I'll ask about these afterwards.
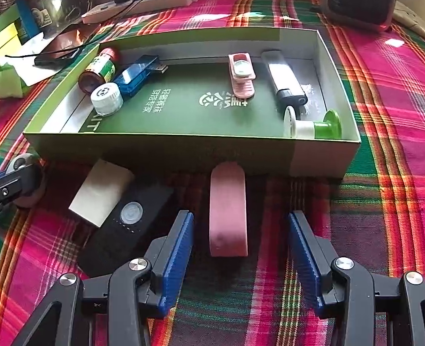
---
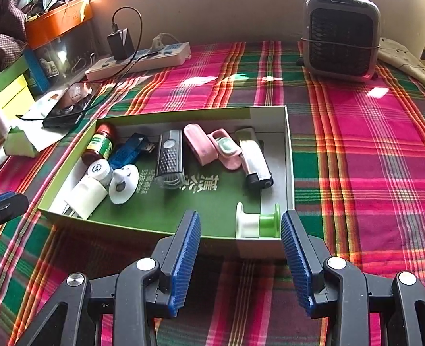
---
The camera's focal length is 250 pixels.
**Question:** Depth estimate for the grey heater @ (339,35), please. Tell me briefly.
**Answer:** It's about 268 mm away.

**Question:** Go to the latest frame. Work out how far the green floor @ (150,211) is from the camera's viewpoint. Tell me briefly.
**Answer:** It's 222 mm away.

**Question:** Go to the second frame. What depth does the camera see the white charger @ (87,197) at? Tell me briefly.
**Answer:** It's 222 mm away.

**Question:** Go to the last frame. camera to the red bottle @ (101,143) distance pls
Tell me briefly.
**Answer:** 264 mm from the camera.

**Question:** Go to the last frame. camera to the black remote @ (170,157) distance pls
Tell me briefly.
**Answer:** Estimated at 230 mm.

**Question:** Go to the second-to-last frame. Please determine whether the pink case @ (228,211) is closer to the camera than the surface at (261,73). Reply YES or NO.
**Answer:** YES

